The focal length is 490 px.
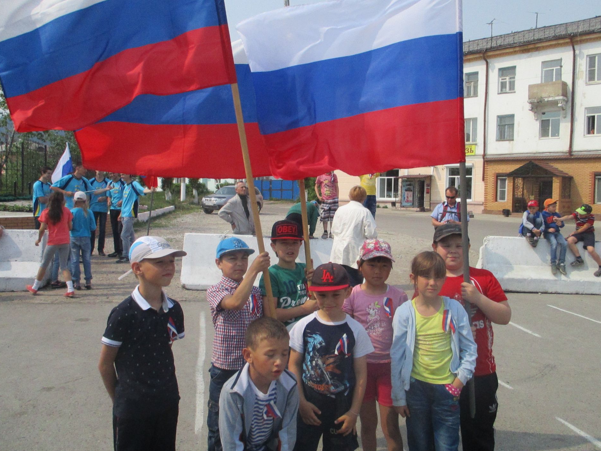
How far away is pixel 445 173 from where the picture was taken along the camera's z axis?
4008cm

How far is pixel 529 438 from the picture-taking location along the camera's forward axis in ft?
12.7

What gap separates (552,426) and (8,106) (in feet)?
15.6

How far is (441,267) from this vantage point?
9.49 ft

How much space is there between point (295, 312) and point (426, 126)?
1560mm

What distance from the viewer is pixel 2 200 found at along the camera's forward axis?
15.8 meters

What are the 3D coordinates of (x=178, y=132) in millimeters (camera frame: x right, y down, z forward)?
(-917, -699, 3686)

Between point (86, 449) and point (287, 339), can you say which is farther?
point (86, 449)

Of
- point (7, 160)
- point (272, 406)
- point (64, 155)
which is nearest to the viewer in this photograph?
point (272, 406)

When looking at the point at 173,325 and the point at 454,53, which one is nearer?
the point at 173,325

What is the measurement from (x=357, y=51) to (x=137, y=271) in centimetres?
224

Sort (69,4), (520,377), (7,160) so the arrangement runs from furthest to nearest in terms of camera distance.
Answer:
(7,160)
(520,377)
(69,4)

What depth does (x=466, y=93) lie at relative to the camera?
128 ft

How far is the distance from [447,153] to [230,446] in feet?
7.39

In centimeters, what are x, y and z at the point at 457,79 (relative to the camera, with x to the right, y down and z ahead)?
(106, -98, 332)

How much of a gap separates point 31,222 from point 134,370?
36.0 ft

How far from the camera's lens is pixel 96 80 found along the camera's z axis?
10.7 ft

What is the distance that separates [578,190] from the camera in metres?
33.5

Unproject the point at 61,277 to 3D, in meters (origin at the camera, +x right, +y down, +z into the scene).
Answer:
(-4.54, 0.99, 9.34)

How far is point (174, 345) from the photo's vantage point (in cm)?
596

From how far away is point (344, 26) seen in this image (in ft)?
12.0

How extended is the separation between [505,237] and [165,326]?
8.23 metres
